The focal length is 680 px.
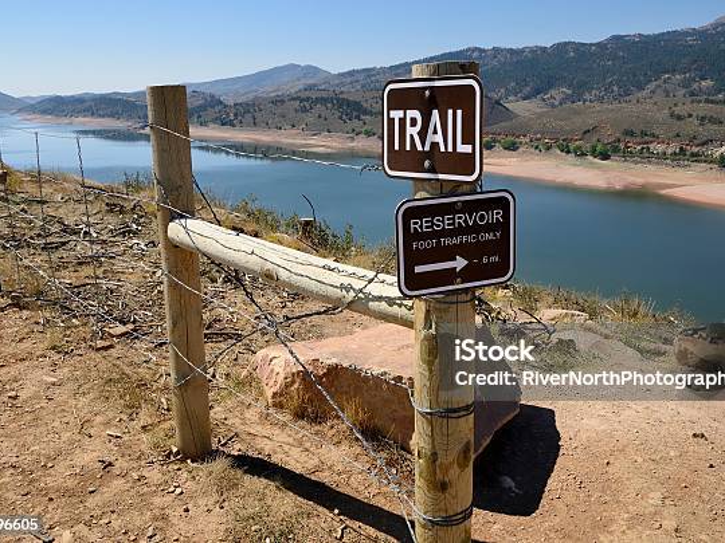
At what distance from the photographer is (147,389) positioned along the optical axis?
4.28m

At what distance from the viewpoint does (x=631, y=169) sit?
45.0 m

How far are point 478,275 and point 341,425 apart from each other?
2507 mm

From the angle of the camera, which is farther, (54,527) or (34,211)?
(34,211)

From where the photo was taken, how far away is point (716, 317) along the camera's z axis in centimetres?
1491

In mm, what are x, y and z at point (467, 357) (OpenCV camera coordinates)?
(283, 231, 1811)

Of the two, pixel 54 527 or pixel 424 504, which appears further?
pixel 54 527

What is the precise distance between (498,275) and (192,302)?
2019 millimetres

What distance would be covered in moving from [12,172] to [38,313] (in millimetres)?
8205

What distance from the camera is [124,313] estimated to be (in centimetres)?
557

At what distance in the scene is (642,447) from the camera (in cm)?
396

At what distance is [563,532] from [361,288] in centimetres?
188

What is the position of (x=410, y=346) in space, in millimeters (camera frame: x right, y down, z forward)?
(303, 479, 4300)

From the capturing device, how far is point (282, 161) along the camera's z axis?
43.3 metres

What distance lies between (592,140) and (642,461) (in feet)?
201

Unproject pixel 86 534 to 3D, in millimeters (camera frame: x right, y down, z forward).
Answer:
(-1206, 1150, 2958)

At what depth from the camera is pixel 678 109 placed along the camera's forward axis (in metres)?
70.4

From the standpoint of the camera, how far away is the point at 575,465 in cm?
379

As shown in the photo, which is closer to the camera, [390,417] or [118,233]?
[390,417]

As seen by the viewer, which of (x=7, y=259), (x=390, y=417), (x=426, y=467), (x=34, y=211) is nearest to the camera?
(x=426, y=467)

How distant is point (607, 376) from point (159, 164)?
4056mm

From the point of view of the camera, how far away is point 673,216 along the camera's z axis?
2962 centimetres

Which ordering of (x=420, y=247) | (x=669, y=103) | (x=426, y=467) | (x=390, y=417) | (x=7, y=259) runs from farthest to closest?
(x=669, y=103) → (x=7, y=259) → (x=390, y=417) → (x=426, y=467) → (x=420, y=247)
